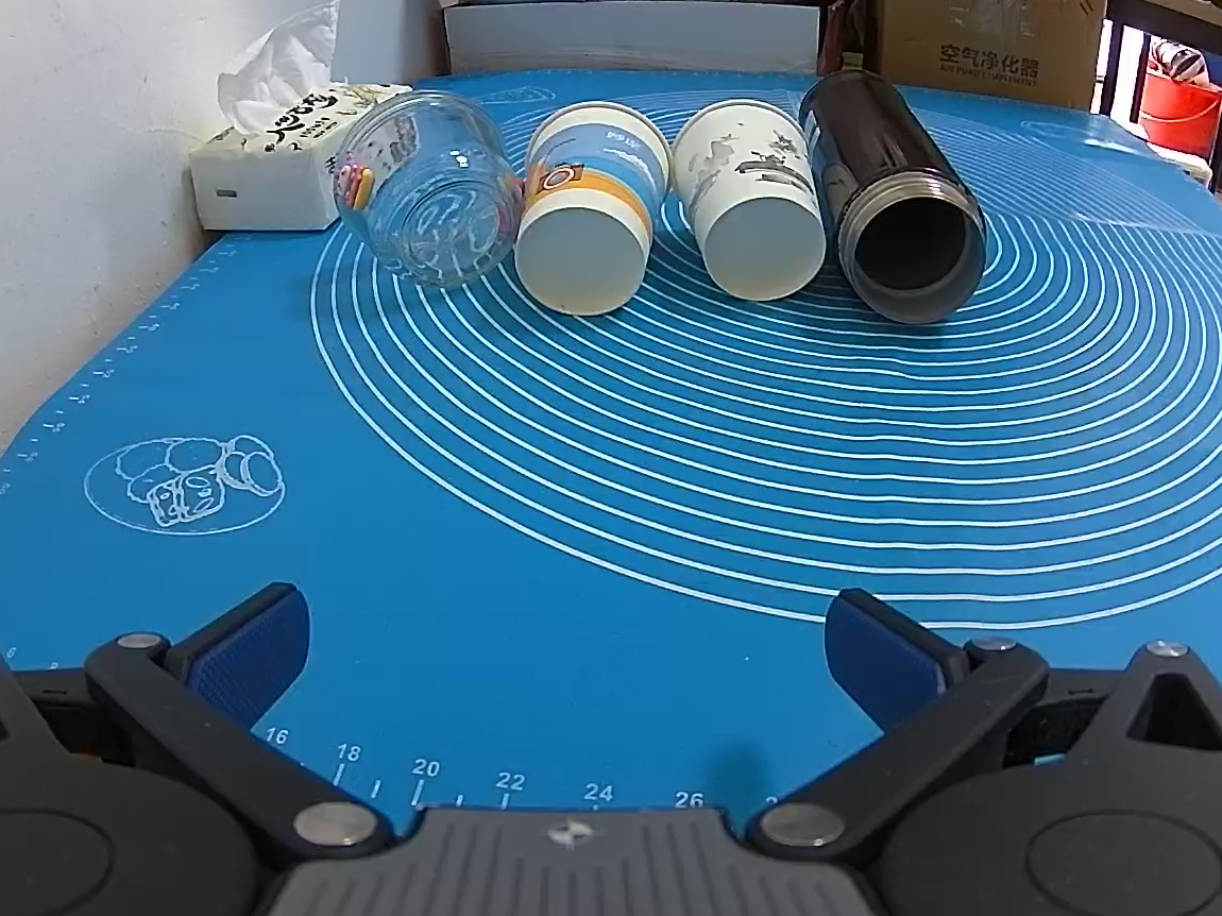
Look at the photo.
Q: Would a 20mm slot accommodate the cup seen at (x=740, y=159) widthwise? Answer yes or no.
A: no
